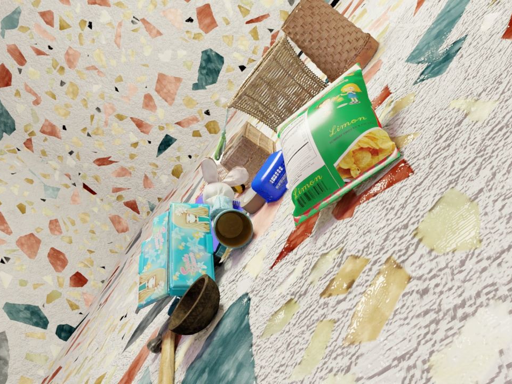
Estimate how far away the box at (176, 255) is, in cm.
106.4
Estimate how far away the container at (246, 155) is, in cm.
140.6
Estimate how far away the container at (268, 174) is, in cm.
109.8
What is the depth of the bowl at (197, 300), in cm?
91.9
